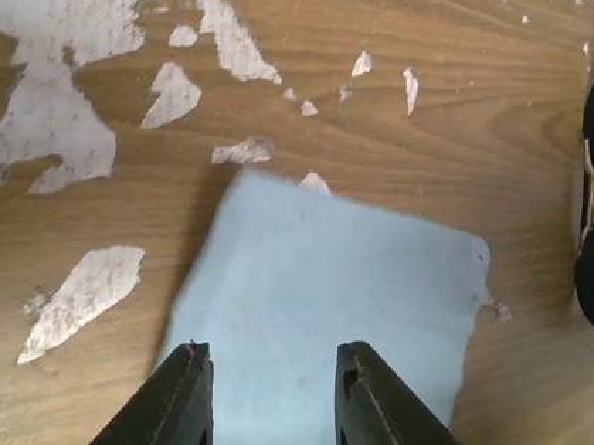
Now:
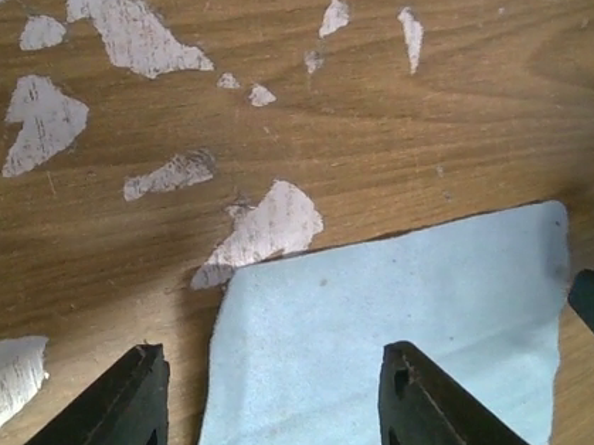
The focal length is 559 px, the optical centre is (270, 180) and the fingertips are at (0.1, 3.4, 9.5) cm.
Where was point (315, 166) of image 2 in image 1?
[337, 167]
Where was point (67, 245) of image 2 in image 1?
[170, 186]
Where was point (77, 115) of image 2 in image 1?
[193, 95]
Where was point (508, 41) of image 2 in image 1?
[475, 106]
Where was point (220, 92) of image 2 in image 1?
[283, 100]
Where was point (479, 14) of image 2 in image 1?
[457, 83]
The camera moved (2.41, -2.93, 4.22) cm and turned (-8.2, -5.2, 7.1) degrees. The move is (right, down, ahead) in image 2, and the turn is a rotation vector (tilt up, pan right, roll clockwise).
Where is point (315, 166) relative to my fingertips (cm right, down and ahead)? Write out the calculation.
Match in image 1: (337, 167)
Lens distortion: small
With the camera's turn undone = (337, 167) rotated by (8.2, 5.2, -7.1) degrees = (383, 74)
Shift in y = 74 - 166 = -92 px
Pixels from centre = 74 - 180 = -106 px
Depth = (focal length * move down - pixels from centre * move ahead) / shift = (559 * (-2.93) - (-106) * 4.22) / (-92) = (-1637.87 - (-447.32)) / (-92) = -1190.55 / (-92) = 12.9 cm
Right of the camera = (x - centre x) * depth / focal length = (315 - 270) * 12.9 / 559 = 1.0 cm
Down from the camera = (y - centre y) * depth / focal length = (166 - 180) * 12.9 / 559 = -0.3 cm
Offset = (right, down, depth) - fingertips = (1.0, -0.3, 12.9) - (0.1, 3.4, 9.5) = (0.9, -3.7, 3.4) cm
Between the fingers? no
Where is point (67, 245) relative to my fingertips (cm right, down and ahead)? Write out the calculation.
Match in image 1: (170, 186)
Lens distortion: small
With the camera's turn undone = (170, 186) rotated by (8.2, 5.2, -7.1) degrees = (218, 115)
Shift in x = 218 - 67 = 151 px
Pixels from centre = 218 - 270 = -52 px
Depth = (focal length * move right - pixels from centre * move ahead) / shift = (559 * 2.41 - (-52) * 4.22) / 151 = (1347.19 - (-219.44)) / 151 = 1566.63 / 151 = 10.4 cm
Right of the camera = (x - centre x) * depth / focal length = (67 - 270) * 10.4 / 559 = -3.8 cm
Down from the camera = (y - centre y) * depth / focal length = (245 - 180) * 10.4 / 559 = 1.2 cm
Offset = (right, down, depth) - fingertips = (-3.8, 1.2, 10.4) - (0.1, 3.4, 9.5) = (-3.9, -2.2, 0.9) cm
Between the fingers? no
